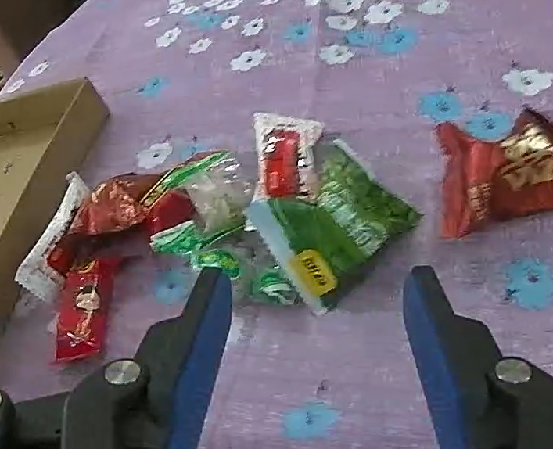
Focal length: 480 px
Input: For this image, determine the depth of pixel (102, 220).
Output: about 25 cm
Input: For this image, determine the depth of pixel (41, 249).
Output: about 24 cm
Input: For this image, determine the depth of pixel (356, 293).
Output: about 20 cm
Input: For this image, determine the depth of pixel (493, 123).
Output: about 22 cm
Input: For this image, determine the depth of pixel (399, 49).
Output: about 27 cm
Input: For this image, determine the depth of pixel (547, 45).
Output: about 23 cm
